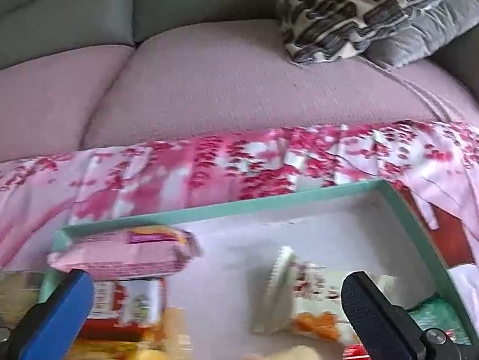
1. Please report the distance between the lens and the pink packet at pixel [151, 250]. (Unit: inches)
7.5 in.
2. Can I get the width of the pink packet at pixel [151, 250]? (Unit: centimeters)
3.4 cm.
